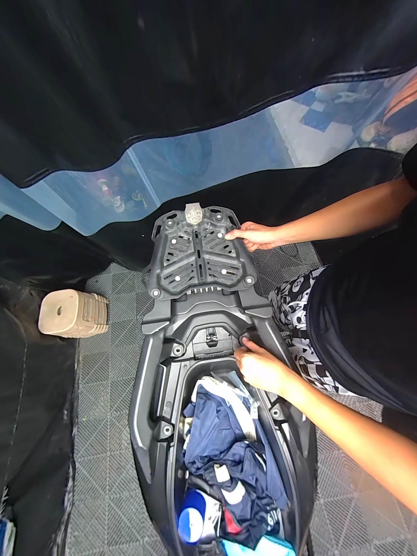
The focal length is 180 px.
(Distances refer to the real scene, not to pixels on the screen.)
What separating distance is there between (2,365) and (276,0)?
1.484 m

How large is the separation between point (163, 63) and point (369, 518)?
216.6 centimetres

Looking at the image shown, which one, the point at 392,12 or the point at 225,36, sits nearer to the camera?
the point at 225,36

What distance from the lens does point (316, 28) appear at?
444 millimetres

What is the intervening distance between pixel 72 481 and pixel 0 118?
1.727m

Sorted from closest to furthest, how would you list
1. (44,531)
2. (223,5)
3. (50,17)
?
1. (223,5)
2. (50,17)
3. (44,531)

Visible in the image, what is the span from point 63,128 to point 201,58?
41.3cm

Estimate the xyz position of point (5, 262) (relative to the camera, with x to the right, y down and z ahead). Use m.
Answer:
(-0.949, -0.072, 0.834)

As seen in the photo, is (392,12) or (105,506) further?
(105,506)

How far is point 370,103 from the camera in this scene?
1.637m

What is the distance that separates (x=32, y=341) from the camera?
940mm

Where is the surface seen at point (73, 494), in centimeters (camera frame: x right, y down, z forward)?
(-78.0, 125.2, 102.8)

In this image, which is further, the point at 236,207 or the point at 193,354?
the point at 236,207

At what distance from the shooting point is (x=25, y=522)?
2.664ft

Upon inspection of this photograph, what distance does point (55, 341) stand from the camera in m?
1.102

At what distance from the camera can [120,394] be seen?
1.206 metres

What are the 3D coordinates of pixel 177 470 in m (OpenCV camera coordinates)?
(-0.090, 0.557, 0.515)

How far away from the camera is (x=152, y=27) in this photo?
0.374 meters

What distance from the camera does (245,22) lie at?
0.381 m

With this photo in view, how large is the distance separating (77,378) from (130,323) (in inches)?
19.43

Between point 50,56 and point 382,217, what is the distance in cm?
79.0

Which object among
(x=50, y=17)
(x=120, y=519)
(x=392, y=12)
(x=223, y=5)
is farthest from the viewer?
(x=120, y=519)

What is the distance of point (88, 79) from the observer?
45.0 centimetres
